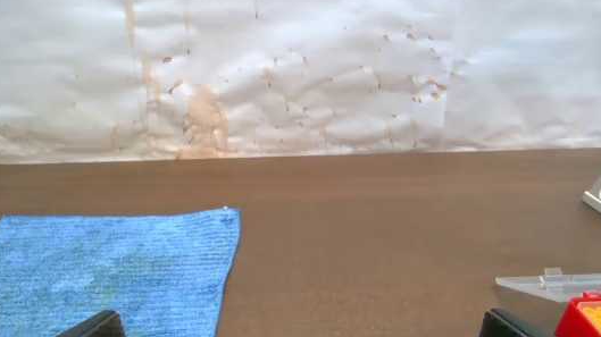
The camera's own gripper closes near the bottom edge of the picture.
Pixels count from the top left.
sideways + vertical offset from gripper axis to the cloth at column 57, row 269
25.5 centimetres to the left, 15.6 centimetres down
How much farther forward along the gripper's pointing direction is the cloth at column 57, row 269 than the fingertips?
21.4 centimetres
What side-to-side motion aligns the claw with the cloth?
25.5 centimetres to the left
